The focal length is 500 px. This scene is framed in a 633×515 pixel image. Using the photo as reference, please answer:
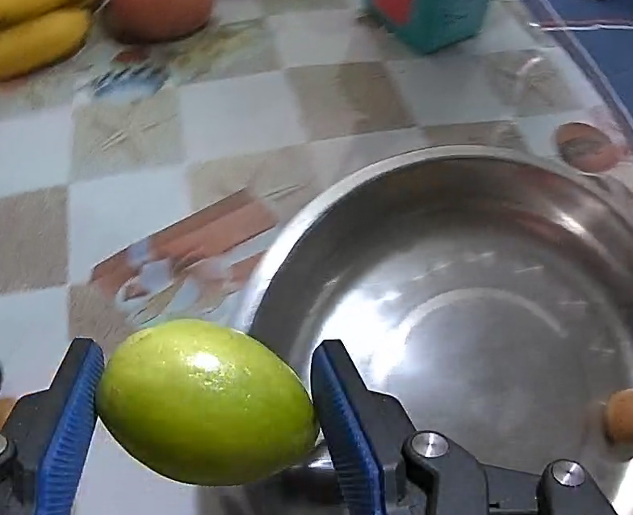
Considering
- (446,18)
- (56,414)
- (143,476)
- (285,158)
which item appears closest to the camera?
(56,414)

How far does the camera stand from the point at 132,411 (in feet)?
0.330

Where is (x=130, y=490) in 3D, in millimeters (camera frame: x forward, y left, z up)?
(182, 73, -100)

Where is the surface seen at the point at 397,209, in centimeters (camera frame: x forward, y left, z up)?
(23.2, -3.9, 2.2)

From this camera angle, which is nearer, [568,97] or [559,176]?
[559,176]

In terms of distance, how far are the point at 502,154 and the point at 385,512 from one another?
0.652 feet

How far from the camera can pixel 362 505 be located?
79mm

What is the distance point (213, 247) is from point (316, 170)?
0.069m

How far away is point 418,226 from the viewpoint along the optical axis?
239mm

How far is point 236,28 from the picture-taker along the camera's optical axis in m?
0.311

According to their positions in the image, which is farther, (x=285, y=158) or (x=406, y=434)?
(x=285, y=158)

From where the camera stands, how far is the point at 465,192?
0.238 metres

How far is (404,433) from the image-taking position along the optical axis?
0.291 feet

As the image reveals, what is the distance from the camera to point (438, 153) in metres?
0.228

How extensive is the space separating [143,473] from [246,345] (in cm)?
11.4

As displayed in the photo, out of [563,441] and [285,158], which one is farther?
[285,158]

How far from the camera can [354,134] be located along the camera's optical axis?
26.9 cm

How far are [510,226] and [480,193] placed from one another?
2.5 centimetres

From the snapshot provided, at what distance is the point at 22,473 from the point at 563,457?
0.721 ft

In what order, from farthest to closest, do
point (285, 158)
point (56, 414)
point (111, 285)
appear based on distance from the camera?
1. point (285, 158)
2. point (111, 285)
3. point (56, 414)

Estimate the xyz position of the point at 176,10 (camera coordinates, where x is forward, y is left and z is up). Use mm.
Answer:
(278, 84, 157)

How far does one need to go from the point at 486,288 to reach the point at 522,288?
0.021m

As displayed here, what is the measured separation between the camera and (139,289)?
0.729 ft
